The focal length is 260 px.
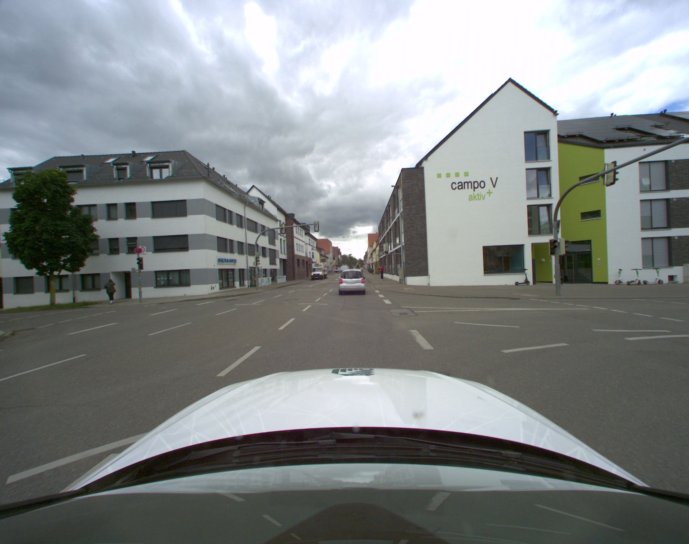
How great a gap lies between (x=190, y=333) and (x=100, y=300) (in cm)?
2117

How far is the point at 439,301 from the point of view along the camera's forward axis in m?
11.8

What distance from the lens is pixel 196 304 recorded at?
1430cm

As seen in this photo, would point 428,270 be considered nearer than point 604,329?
No

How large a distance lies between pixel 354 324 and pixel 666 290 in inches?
754

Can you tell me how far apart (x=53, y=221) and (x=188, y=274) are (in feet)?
27.7

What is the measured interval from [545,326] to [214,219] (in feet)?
76.3

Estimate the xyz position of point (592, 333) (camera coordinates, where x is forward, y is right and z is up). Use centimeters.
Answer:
(563, 531, -135)

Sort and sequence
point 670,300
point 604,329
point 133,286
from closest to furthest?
point 604,329
point 670,300
point 133,286

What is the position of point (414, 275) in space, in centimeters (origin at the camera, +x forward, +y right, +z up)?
(2098, 533, -37)

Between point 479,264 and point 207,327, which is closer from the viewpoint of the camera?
point 207,327

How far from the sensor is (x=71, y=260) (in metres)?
18.2

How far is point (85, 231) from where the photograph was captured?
1883 centimetres

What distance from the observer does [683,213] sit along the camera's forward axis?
19699mm

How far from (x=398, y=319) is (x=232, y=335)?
4.52 meters

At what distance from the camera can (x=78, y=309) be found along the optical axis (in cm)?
1650

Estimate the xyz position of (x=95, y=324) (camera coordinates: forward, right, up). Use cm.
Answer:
(935, -920, -195)

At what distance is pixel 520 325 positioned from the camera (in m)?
6.38

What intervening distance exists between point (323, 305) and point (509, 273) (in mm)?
16719

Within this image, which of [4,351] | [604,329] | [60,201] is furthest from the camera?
[60,201]

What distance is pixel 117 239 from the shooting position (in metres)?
20.7

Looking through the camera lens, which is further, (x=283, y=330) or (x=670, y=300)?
(x=670, y=300)

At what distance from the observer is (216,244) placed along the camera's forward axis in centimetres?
2209
